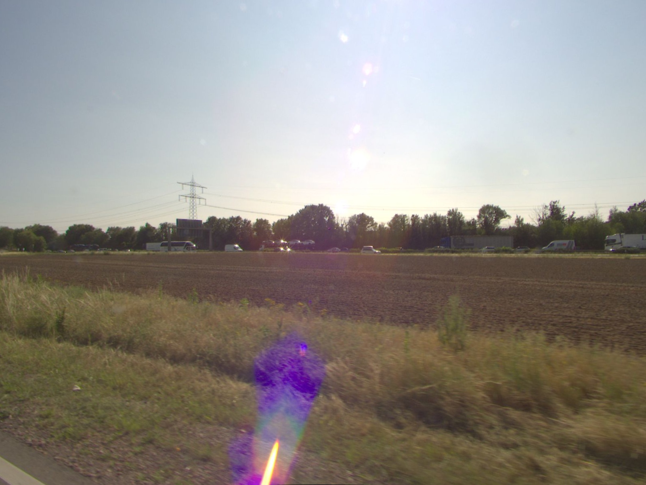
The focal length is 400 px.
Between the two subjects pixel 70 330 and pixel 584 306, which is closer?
pixel 70 330

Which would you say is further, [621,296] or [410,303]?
[621,296]

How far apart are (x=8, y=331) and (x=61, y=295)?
1758mm

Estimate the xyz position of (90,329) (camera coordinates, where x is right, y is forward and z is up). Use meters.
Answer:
(-4.14, 6.97, -1.48)

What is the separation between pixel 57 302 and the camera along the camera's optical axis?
8.47m

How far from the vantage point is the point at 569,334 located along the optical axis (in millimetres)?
8384

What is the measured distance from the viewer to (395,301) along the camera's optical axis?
12.8m

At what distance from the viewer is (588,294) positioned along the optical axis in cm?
1617

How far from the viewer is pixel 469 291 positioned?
16.4 metres

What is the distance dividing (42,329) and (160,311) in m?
2.23

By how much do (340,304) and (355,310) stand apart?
47.0 inches

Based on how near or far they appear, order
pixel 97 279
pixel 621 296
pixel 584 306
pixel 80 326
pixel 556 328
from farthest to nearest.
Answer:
pixel 97 279 → pixel 621 296 → pixel 584 306 → pixel 556 328 → pixel 80 326

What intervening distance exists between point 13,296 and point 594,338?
1245 centimetres

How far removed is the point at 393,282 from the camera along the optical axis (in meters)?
20.3

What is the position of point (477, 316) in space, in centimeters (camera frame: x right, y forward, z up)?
(406, 1046, -187)

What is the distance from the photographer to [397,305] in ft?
40.0

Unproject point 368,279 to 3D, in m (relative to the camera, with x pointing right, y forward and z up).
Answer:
(2.47, 21.70, -1.97)

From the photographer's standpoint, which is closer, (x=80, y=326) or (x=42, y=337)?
(x=42, y=337)

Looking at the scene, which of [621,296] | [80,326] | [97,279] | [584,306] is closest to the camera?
[80,326]

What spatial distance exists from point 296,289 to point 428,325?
7872 millimetres

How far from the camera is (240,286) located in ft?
56.0

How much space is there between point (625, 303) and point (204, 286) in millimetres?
15824

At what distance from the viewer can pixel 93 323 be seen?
23.3 feet
